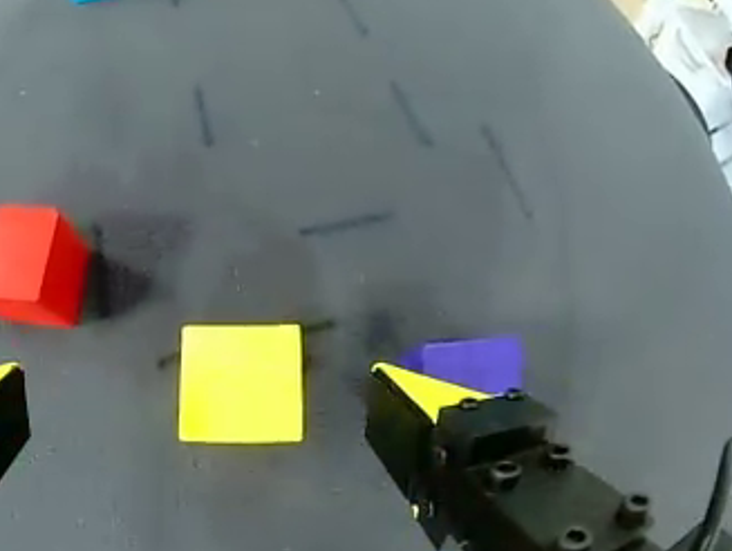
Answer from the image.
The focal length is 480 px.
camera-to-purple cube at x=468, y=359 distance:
13 cm
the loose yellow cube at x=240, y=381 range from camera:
11 cm
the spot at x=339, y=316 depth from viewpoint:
15 cm
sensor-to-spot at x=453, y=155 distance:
19 cm
